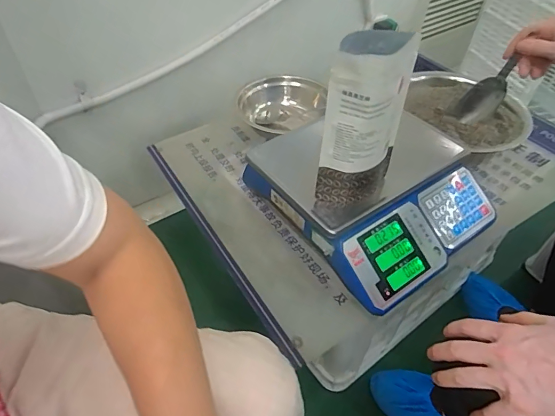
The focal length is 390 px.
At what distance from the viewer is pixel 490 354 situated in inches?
16.20

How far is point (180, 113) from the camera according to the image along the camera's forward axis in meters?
0.890

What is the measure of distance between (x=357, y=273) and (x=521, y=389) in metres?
0.221

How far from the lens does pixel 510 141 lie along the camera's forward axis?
72.3cm

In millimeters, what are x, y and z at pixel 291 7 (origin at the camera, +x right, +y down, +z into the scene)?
(33, -514, 1004)

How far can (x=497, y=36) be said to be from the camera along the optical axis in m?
1.340

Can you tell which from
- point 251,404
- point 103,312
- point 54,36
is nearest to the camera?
point 103,312

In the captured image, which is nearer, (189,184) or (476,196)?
(476,196)

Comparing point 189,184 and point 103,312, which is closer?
point 103,312

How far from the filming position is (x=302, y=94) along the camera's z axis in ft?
2.982

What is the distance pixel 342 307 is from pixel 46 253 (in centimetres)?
48.1

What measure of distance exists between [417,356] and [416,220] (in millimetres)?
433

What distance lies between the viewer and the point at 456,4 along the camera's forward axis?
1.448m

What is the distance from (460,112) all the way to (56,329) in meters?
0.716

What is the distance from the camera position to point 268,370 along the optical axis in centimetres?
36.2

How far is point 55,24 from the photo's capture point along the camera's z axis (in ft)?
3.318

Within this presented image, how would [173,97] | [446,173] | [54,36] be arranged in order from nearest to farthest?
[446,173] < [173,97] < [54,36]

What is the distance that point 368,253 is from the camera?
0.560m

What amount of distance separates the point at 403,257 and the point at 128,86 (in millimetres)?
721

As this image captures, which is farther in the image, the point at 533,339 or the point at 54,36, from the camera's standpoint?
the point at 54,36

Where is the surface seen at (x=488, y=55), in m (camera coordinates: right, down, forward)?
(0.736, -0.536, 1.410)

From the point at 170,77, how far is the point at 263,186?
1.369 ft

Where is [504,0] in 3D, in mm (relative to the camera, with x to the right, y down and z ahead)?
(713, -655, 1269)
